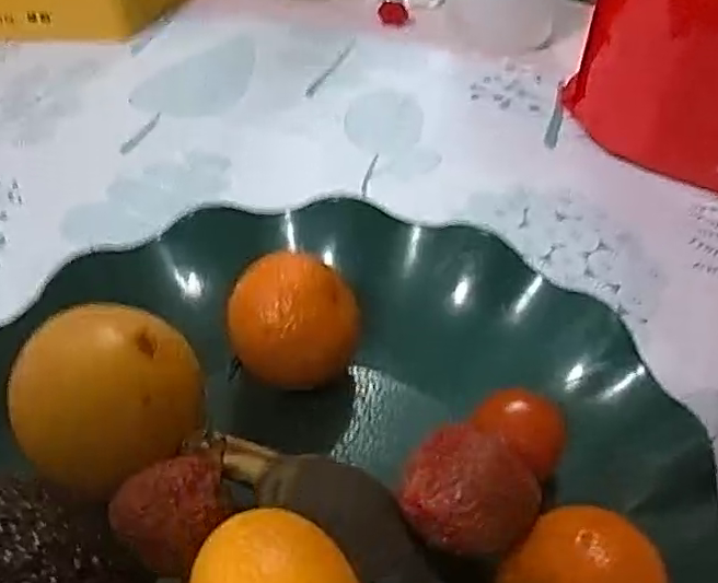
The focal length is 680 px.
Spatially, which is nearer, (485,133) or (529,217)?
(529,217)

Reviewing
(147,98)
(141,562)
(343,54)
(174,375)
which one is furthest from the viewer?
(343,54)

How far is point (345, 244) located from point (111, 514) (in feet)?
0.367

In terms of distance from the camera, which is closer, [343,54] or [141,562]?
[141,562]

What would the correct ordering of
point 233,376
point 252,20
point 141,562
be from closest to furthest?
point 141,562 < point 233,376 < point 252,20

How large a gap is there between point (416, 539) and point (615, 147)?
0.710 ft

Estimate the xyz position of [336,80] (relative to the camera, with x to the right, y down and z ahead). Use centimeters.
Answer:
(-0.9, -10.7, 32.6)

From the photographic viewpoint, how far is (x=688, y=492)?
161 millimetres

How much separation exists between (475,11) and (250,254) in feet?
0.712

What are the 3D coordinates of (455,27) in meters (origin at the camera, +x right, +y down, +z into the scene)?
(0.057, -0.152, 0.360)

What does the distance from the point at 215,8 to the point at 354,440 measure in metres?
0.311

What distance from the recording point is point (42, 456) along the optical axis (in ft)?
0.495

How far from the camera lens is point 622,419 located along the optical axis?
0.180 meters

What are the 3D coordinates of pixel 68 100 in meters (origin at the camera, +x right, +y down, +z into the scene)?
(-0.149, -0.108, 0.324)

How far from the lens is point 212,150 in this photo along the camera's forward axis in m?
0.288

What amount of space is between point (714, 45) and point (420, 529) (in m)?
0.209

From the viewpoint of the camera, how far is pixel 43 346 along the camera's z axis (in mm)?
157

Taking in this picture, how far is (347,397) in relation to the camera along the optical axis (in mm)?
198

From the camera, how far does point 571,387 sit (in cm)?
19.0

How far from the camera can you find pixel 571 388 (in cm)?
19.0

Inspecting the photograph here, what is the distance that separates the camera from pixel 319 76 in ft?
1.079

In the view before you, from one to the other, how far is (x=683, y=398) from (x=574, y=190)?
0.338 ft

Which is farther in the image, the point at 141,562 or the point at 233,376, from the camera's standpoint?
the point at 233,376
